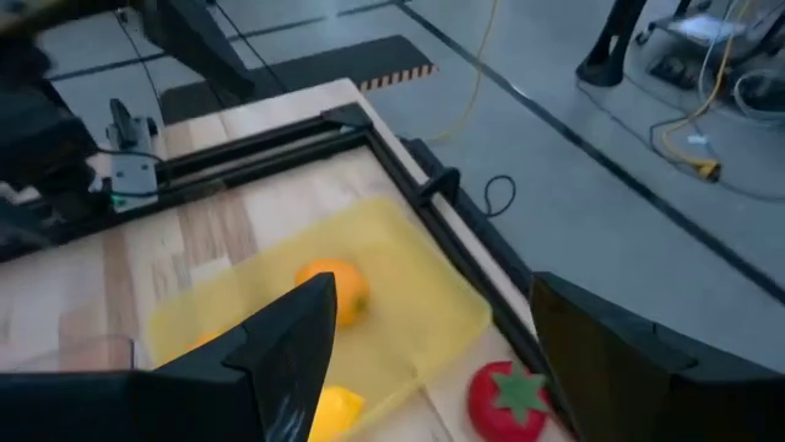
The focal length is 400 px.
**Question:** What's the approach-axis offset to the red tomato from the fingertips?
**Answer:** 5.3 inches

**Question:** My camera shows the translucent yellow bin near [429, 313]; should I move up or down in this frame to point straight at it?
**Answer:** Down

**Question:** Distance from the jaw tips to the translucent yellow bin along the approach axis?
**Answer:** 10.3 inches

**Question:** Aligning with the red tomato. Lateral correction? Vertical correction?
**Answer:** Right 2.5 inches, then down 7.6 inches

